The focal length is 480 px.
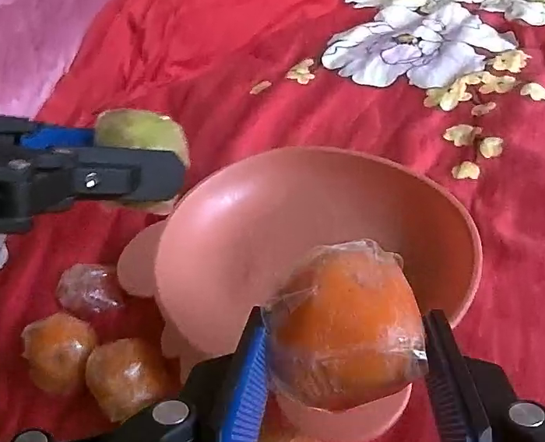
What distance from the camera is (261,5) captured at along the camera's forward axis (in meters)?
0.441

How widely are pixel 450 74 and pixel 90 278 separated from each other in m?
0.271

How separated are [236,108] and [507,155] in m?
0.192

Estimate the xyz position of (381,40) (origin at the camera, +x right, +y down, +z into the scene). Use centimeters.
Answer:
(8.9, -15.3, 37.6)

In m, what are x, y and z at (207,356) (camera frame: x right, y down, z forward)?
(-0.027, 0.053, 0.184)

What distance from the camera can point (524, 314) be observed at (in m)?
0.176

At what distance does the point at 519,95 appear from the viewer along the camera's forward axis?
0.873ft

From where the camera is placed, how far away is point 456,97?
292mm

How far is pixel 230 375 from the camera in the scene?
0.095m

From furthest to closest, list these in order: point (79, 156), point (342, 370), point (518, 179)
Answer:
point (518, 179), point (79, 156), point (342, 370)

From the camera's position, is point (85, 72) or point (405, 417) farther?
point (85, 72)

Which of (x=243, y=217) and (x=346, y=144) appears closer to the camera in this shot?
(x=243, y=217)

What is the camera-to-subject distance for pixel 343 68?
0.349 meters

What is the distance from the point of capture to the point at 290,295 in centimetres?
11.3

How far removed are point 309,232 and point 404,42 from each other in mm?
206

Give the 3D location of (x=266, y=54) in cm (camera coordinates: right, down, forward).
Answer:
(-0.8, -15.0, 41.4)

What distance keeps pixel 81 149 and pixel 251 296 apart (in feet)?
0.373

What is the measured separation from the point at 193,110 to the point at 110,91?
0.124m

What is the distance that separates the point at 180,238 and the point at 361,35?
0.258 meters

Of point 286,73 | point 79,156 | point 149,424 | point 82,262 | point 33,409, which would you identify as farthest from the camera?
point 286,73

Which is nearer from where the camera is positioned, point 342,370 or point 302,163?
point 342,370

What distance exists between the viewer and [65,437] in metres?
0.201

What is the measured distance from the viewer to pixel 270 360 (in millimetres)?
111
